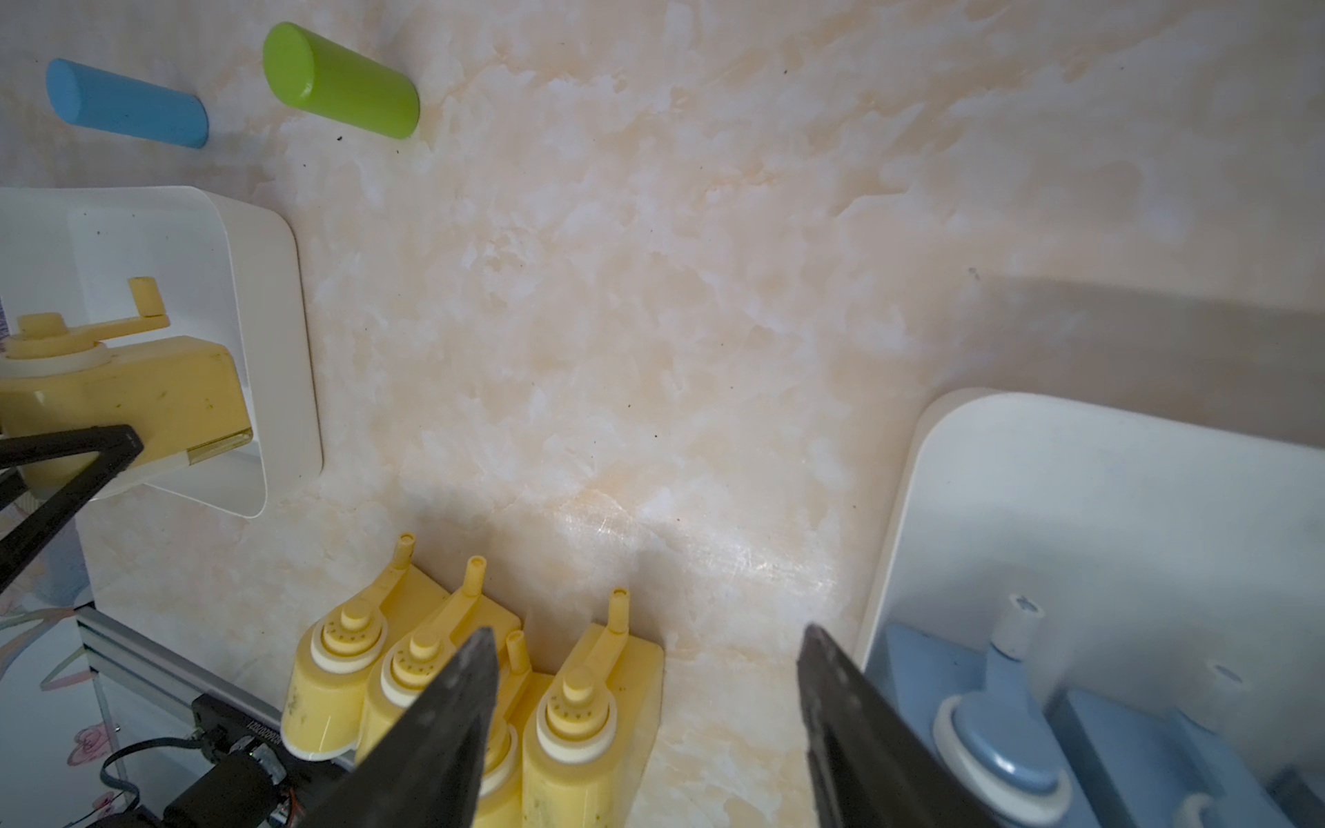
Input: Hey, quick question: would the green cylinder near [324, 79] be too wide for the gripper if the fingers open to 14 millimeters?
Output: Yes
Input: Which vertical direction in the image is the green cylinder near [324, 79] from the yellow sharpener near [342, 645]? Answer up or down.
Output: Up
Input: Relative to the small blue cylinder near [168, 116], where is the yellow sharpener near [342, 645] along the camera's left/right, up/down and forward/back axes? Report lengths in mm.
Output: 129 millimeters to the right, 274 millimeters down, 37 millimeters back
